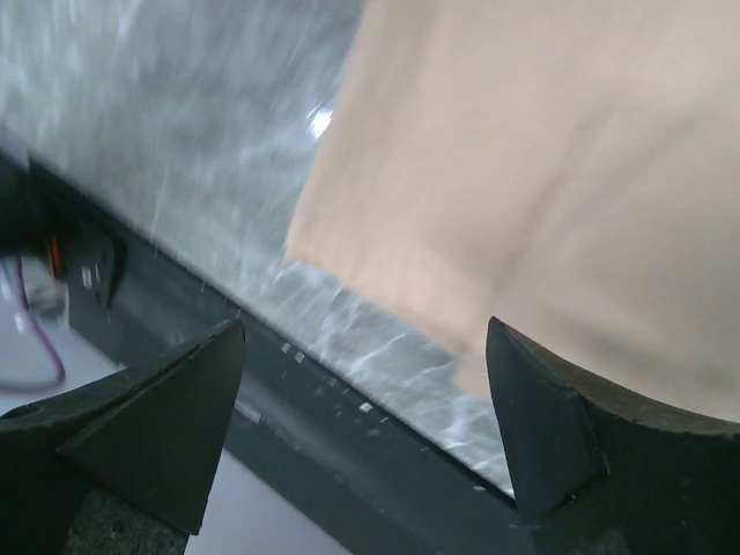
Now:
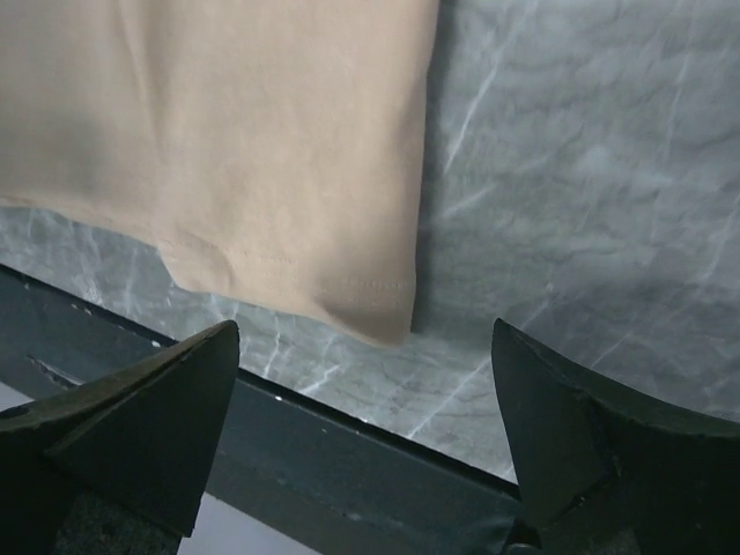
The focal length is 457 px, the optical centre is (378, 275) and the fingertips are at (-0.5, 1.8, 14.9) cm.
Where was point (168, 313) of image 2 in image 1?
[399, 390]
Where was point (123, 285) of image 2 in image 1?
[363, 352]
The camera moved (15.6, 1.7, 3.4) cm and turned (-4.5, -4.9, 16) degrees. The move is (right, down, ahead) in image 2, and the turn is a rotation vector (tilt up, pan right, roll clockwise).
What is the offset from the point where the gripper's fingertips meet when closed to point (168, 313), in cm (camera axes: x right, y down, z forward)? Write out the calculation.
Match in image 1: (399, 390)
Lens distortion: small
Without the rotation = (399, 390) rotated by (4.5, 4.9, -16) degrees = (463, 338)
Shift in x = 463 - 168 = 295 px
Pixels from centre = 463 - 378 = 85 px
Depth = (focal length * move right - pixels from centre * move ahead) / shift = (457 * 15.6 - 85 * 3.4) / 295 = (7129.2 - 289) / 295 = 6840.2 / 295 = 23.2 cm
Right of the camera: about -10.8 cm
Down from the camera: about 2.0 cm
Offset = (right, down, depth) - fingertips = (-10.8, 2.0, 23.2) - (-0.5, 1.8, 14.9) = (-10.3, 0.2, 8.3) cm
If I closed now, would that point be between the fingertips? no
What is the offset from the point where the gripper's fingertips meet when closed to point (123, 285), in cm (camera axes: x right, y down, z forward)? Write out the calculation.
Match in image 1: (363, 352)
Lens distortion: small
Without the rotation = (363, 352) rotated by (4.5, 4.9, -16) degrees = (418, 312)
Shift in x = 418 - 123 = 295 px
Pixels from centre = 418 - 378 = 40 px
Depth = (focal length * move right - pixels from centre * move ahead) / shift = (457 * 15.6 - 40 * 3.4) / 295 = (7129.2 - 136) / 295 = 6993.2 / 295 = 23.7 cm
Right of the camera: about -13.4 cm
Down from the camera: about 0.5 cm
Offset = (right, down, depth) - fingertips = (-13.4, 0.5, 23.7) - (-0.5, 1.8, 14.9) = (-12.9, -1.3, 8.8) cm
If I closed now, would that point be between the fingertips? no
